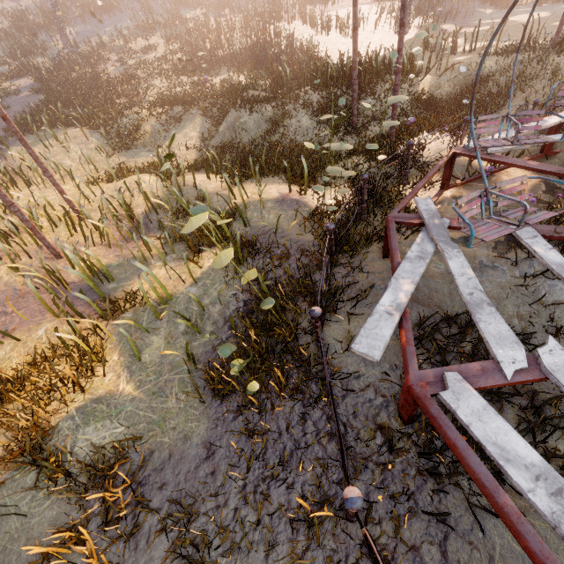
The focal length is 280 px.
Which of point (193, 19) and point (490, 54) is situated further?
point (193, 19)

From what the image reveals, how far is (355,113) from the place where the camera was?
10.4 m

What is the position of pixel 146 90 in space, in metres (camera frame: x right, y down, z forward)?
(-7.93, -11.24, 16.53)

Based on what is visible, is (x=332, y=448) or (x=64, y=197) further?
(x=64, y=197)

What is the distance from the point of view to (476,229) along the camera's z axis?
3469mm

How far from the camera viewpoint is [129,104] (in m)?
15.8

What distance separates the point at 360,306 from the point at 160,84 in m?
20.1

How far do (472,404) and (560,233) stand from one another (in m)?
3.20

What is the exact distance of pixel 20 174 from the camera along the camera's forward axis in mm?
11727

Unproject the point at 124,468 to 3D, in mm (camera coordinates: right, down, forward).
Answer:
(-2013, 2386, 3609)

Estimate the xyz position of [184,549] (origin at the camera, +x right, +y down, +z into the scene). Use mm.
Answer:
(-1012, 2780, 2932)

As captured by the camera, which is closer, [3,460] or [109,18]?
[3,460]

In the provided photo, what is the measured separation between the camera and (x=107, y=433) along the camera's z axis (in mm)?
3979

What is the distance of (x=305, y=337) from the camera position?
4.48 metres

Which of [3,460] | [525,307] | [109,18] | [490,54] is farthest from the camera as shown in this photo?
[109,18]

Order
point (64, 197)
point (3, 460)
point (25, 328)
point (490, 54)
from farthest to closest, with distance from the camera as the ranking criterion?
point (490, 54) → point (64, 197) → point (25, 328) → point (3, 460)

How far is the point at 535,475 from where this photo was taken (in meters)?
2.20

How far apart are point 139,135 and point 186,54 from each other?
1130cm

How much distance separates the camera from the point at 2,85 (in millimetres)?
18312

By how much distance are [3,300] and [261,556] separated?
296 inches

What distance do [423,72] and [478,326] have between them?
13.9 metres

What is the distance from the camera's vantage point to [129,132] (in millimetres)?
13500

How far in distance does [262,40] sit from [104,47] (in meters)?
13.1
